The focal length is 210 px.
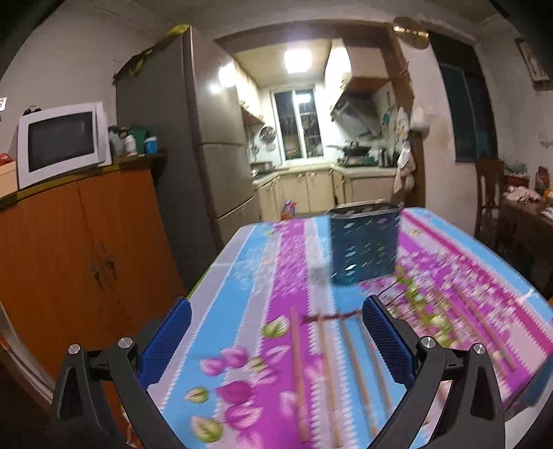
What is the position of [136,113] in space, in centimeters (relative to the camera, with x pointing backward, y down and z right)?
(-85.0, -67.8, -77.6)

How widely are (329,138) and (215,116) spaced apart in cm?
289.3

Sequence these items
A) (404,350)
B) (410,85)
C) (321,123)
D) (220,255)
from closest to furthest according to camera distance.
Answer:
(404,350)
(220,255)
(410,85)
(321,123)

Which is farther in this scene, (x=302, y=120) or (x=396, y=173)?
(x=302, y=120)

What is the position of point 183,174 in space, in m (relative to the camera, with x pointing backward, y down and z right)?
(-0.913, -0.288, -0.436)

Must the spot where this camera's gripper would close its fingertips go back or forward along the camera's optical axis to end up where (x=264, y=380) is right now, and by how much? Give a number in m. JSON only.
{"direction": "forward", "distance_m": 0.099}

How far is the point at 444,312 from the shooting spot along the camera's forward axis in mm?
255

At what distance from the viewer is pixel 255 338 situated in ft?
1.01

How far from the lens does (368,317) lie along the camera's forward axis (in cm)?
10.6

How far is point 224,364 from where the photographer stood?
26.1 centimetres

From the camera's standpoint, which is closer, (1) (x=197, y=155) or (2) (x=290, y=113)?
(1) (x=197, y=155)

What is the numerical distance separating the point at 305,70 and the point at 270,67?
0.56 meters

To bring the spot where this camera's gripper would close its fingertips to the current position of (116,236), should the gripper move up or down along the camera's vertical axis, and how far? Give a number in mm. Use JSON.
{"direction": "up", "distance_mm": 33}

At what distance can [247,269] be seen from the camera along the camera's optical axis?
52.5 centimetres

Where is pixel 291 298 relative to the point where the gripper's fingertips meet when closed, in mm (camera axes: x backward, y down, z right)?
(-260, 85, 29)

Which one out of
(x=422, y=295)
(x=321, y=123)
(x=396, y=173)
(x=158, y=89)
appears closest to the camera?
(x=422, y=295)

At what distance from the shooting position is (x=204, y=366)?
258mm

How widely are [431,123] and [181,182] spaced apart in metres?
1.78

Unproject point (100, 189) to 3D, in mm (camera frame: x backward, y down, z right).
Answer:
(-558, -164, -629)

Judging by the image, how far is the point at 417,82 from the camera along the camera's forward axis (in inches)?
41.11

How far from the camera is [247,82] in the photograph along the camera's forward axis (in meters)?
2.38

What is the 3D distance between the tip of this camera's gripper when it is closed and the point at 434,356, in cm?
9.8

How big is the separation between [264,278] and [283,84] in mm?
3707

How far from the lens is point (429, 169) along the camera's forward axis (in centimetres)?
127.9

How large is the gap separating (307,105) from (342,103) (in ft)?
4.40

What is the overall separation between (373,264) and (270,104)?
12.177 ft
